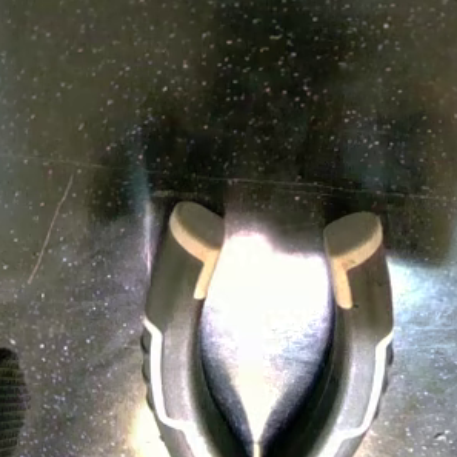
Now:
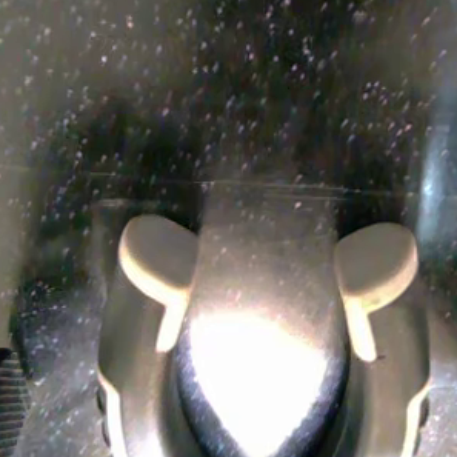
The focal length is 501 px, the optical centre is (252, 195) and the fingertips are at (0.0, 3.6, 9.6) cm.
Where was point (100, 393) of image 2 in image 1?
[145, 337]
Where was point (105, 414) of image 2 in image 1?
[148, 353]
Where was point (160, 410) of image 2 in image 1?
[190, 351]
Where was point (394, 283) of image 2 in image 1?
[365, 248]
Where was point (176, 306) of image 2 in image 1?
[209, 265]
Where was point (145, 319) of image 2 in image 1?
[187, 273]
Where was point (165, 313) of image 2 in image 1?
[202, 268]
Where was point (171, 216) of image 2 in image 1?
[204, 204]
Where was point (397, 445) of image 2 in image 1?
[369, 382]
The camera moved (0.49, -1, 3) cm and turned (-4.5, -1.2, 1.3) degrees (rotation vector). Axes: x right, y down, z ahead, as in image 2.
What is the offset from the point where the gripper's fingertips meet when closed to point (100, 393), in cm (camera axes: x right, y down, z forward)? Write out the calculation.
In image 1: (145, 337)
Lens distortion: small
With the camera's turn undone = (145, 337) rotated by (4.5, 1.2, -1.3) degrees = (161, 297)
Shift in y = 297 - 393 = -96 px
Pixels from centre = 297 - 195 = 102 px
Depth = (focal length × move down - pixels from centre × move ahead) / shift = (501 × (-1) - 102 × 3) / (-96) = (-501 - 306) / (-96) = -807 / (-96) = 8.4 cm
Right of the camera = (x - centre x) × depth / focal length = (100 - 252) × 8.4 / 501 = -2.5 cm
Down from the camera = (y - centre y) × depth / focal length = (393 - 195) × 8.4 / 501 = 3.3 cm
Offset = (right, down, depth) - fingertips = (-2.5, 3.3, 8.4) - (0.0, 3.6, 9.6) = (-2.5, -0.3, -1.2) cm
Would the fingertips close on that exact spot? maybe
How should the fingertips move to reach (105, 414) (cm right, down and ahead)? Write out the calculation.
In image 1: (148, 353)
Lens distortion: small
With the camera's turn undone = (148, 353) rotated by (4.5, 1.2, -1.3) degrees = (164, 312)
Shift in y = 312 - 414 = -102 px
Pixels from centre = 312 - 195 = 117 px
Depth = (focal length × move down - pixels from centre × move ahead) / shift = (501 × (-1) - 117 × 3) / (-102) = (-501 - 351) / (-102) = -852 / (-102) = 8.4 cm
Right of the camera = (x - centre x) × depth / focal length = (105 - 252) × 8.4 / 501 = -2.5 cm
Down from the camera = (y - centre y) × depth / focal length = (414 - 195) × 8.4 / 501 = 3.7 cm
Offset = (right, down, depth) - fingertips = (-2.5, 3.7, 8.4) - (0.0, 3.6, 9.6) = (-2.5, 0.1, -1.2) cm
Would the fingertips close on that exact spot? maybe
